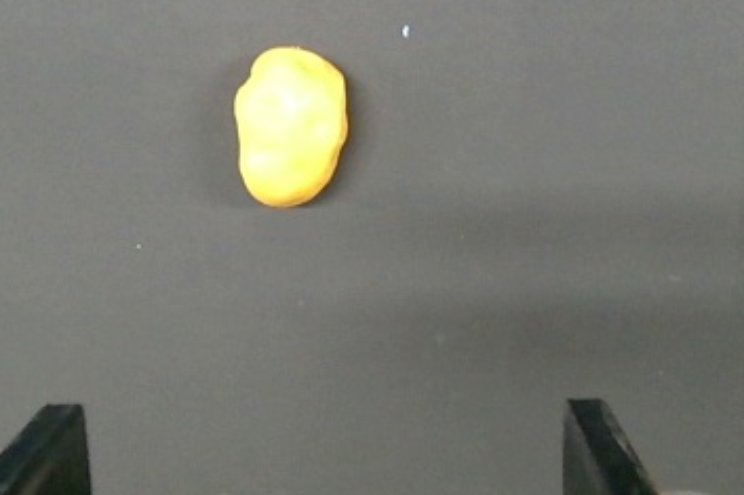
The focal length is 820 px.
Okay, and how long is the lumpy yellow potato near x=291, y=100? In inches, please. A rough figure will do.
4 in

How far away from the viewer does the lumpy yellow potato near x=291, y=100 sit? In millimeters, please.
463 mm

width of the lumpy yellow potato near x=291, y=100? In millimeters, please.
63 mm

